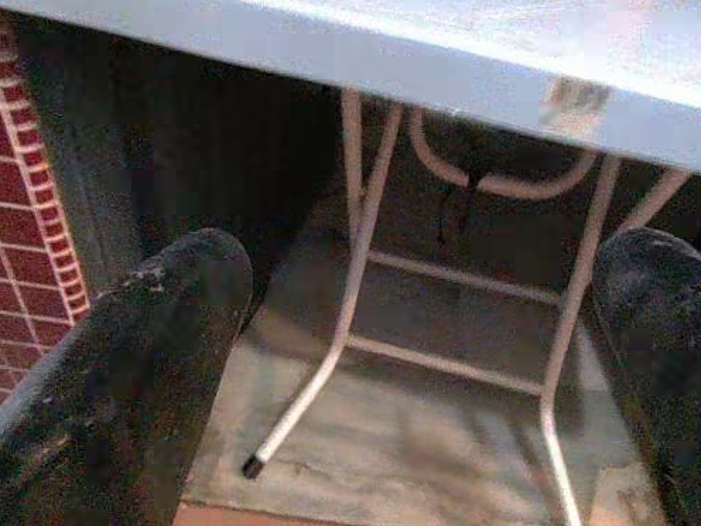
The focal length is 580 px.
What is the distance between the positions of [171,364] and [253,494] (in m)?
0.858

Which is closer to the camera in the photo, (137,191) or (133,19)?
(133,19)

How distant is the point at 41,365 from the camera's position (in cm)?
6.6

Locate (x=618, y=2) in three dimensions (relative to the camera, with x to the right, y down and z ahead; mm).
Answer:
(220, -215, 455)

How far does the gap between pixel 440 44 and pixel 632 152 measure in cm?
12.9

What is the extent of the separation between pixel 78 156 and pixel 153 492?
524 millimetres

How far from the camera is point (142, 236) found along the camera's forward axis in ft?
2.236

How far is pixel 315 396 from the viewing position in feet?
3.184

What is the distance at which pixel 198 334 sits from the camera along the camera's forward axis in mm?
81

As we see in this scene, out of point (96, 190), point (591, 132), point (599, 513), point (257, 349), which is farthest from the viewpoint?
point (257, 349)

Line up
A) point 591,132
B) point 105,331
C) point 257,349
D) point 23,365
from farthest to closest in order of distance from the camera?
point 257,349, point 23,365, point 591,132, point 105,331

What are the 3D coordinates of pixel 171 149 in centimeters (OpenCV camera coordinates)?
(-19.5, -12.5, 64.3)

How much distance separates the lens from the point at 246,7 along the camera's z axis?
0.352 meters

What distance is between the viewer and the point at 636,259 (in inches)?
3.56

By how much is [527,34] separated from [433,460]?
2.333ft

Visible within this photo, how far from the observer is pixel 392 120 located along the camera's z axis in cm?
77.2

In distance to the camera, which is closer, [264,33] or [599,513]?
[264,33]

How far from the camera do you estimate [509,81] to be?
32.7 cm

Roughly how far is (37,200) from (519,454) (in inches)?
30.11

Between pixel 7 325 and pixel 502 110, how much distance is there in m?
0.579

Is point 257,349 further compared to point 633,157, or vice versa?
point 257,349

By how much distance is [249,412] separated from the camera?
0.944 meters

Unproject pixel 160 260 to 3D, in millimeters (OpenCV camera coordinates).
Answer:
(-27, 0, 84)
